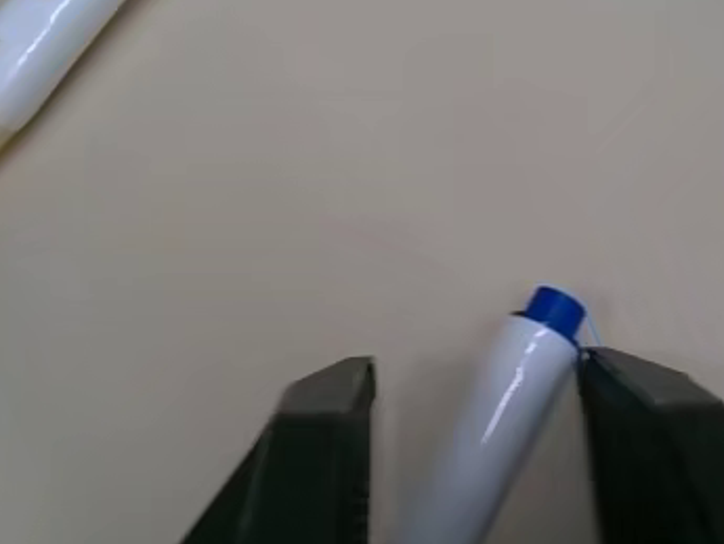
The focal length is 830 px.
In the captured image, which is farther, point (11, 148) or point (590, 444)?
point (11, 148)

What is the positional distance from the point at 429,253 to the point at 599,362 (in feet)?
0.116

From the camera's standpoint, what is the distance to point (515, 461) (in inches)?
3.75

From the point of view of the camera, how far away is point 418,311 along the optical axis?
114mm

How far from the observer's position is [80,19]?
15.9cm

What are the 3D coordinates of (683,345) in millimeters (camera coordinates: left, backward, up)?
(-40, -99, -9)

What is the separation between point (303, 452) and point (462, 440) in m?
0.029

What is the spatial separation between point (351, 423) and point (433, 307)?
0.040 m

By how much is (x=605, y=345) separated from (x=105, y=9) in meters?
0.114

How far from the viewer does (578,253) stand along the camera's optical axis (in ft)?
0.358

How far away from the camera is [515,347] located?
3.85 inches

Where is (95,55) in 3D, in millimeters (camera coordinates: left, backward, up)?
(51, -166, 41)

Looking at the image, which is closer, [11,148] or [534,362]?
[534,362]

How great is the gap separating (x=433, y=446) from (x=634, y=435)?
0.034 metres

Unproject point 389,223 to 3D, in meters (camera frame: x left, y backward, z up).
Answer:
(-0.004, -0.123, 0.007)

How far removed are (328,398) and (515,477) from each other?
0.030m

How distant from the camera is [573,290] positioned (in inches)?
4.22

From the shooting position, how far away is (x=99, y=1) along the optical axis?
15.9cm

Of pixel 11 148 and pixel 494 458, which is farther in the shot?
pixel 11 148

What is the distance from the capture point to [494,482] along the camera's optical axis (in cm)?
9.4

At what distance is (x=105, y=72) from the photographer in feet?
0.538
